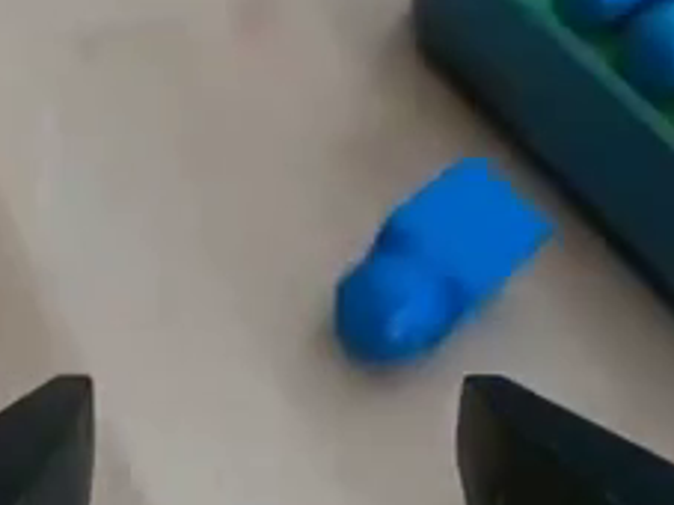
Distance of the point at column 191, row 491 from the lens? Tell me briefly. Estimated at 230 mm.
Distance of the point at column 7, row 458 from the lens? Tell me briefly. Estimated at 78 mm.
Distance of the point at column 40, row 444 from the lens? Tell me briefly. Estimated at 81 mm.
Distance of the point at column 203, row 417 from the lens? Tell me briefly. Estimated at 242 mm.
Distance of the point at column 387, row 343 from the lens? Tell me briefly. Estimated at 254 mm.
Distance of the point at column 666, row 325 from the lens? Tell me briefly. Estimated at 313 mm.
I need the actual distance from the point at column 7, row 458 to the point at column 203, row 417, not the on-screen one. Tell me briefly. They're about 166 mm apart.
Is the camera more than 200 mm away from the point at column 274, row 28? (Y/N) Y
